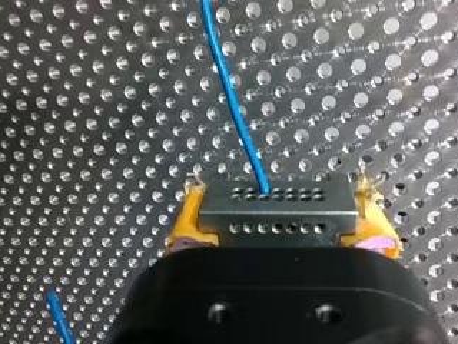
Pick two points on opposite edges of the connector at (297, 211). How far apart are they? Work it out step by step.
True span ≈ 4.5 cm
Opposite edges: (198, 218), (355, 208)
Span in the image = √((355 - 198)² + (218 - 208)²) = 157 px
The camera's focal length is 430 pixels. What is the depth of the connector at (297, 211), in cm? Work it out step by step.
Distance = focal length × true span / span in the image = 430 × 4.5 / 157 = 12.3 cm
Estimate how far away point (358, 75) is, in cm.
26.1
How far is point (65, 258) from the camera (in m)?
0.387
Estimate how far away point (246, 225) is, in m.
0.124
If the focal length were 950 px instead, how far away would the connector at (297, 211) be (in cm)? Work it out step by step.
Distance = focal length × true span / span in the image = 950 × 4.5 / 157 = 27.2 cm
